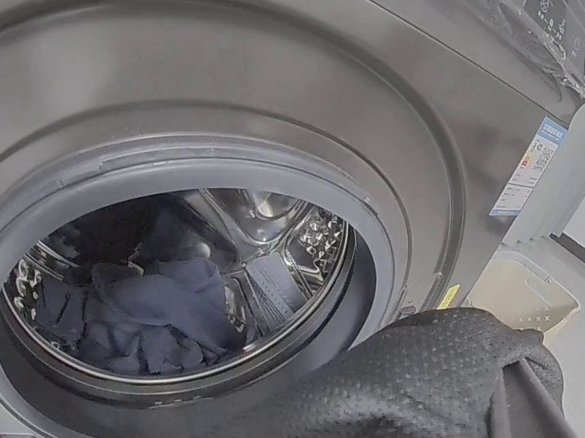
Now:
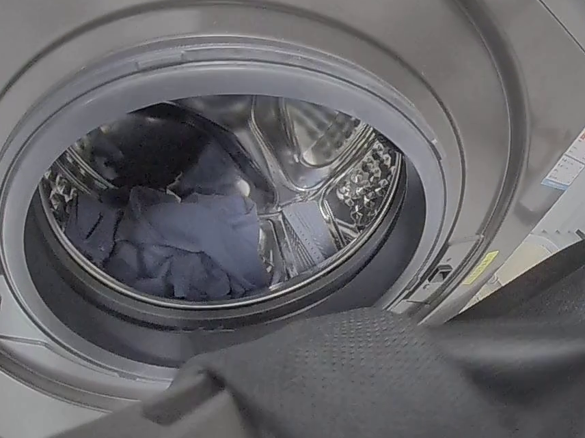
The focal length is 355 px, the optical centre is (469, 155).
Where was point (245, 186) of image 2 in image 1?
[205, 248]
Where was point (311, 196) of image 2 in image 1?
[273, 248]
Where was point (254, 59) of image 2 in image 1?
[171, 156]
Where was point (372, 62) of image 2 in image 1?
[289, 137]
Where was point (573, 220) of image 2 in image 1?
[543, 227]
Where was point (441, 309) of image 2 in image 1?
hidden
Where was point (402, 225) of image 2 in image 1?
[358, 277]
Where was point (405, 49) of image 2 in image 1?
[320, 119]
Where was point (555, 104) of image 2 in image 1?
[487, 140]
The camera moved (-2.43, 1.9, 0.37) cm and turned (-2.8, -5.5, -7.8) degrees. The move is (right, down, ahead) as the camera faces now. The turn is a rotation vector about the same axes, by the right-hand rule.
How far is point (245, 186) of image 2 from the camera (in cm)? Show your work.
Match in image 1: (205, 248)
Lens distortion: too large to triangulate
Estimated depth ≈ 51.2 cm
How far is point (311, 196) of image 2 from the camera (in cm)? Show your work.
Match in image 1: (273, 248)
Lens distortion: too large to triangulate
Estimated depth ≈ 58.4 cm
